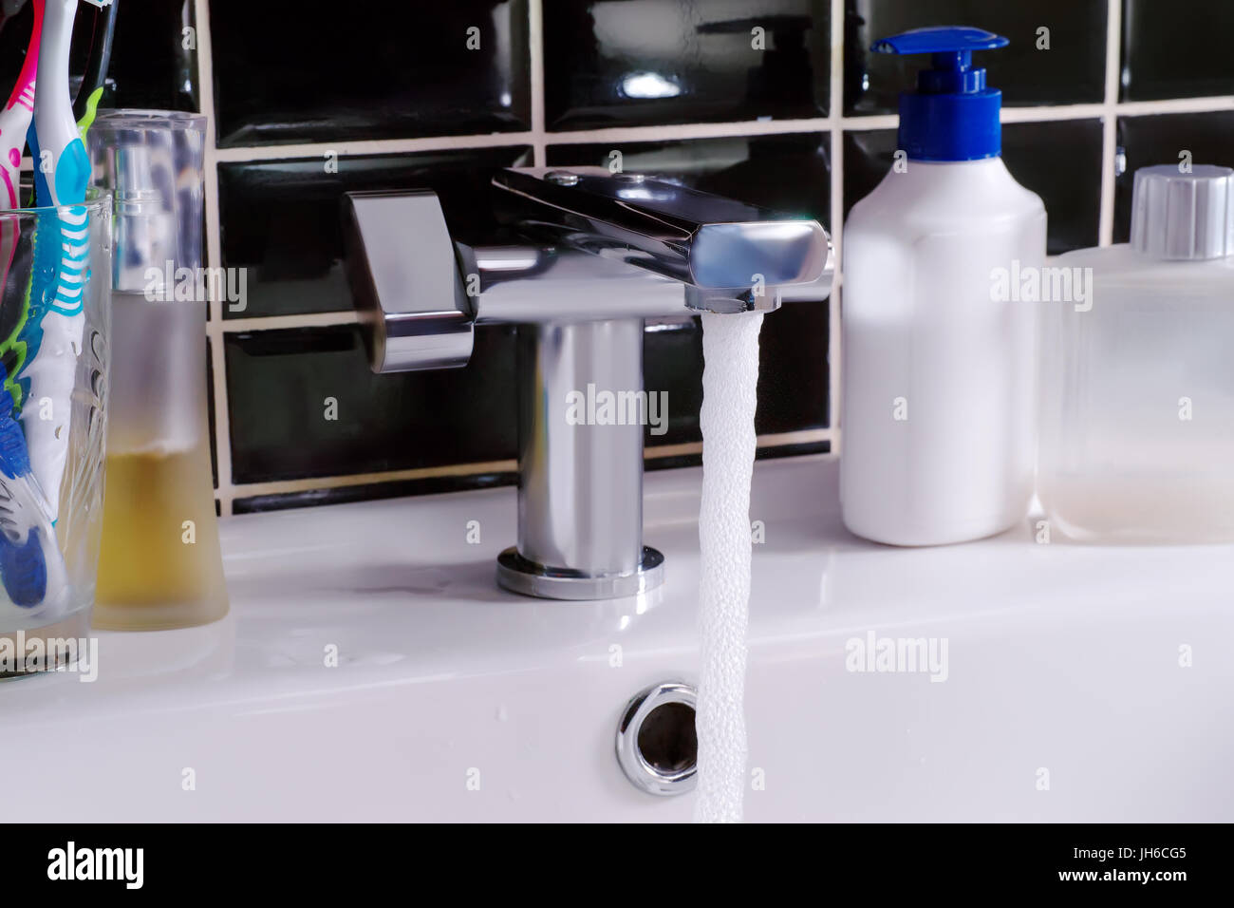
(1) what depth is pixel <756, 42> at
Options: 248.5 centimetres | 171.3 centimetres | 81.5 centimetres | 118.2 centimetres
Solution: 81.5 centimetres
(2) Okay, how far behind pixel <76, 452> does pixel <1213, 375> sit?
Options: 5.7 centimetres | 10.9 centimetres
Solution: 10.9 centimetres
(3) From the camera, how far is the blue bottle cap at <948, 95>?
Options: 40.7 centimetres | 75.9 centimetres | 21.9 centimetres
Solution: 75.9 centimetres
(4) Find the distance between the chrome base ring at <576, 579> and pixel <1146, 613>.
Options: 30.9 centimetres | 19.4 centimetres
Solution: 19.4 centimetres
